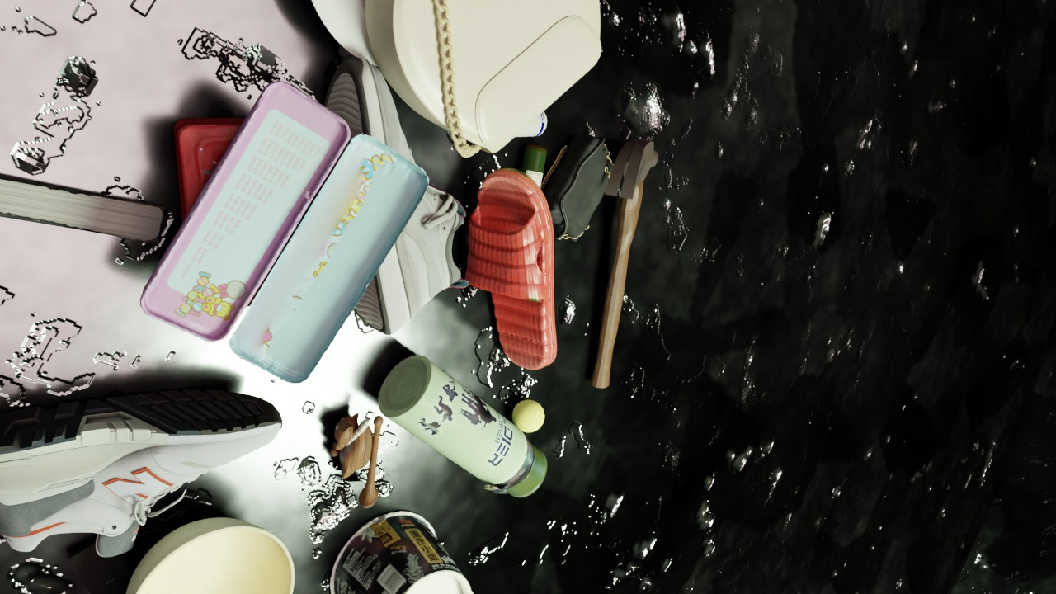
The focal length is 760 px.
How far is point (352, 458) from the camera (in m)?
0.78
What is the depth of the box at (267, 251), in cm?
60.8
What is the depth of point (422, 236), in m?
0.69
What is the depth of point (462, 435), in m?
0.82
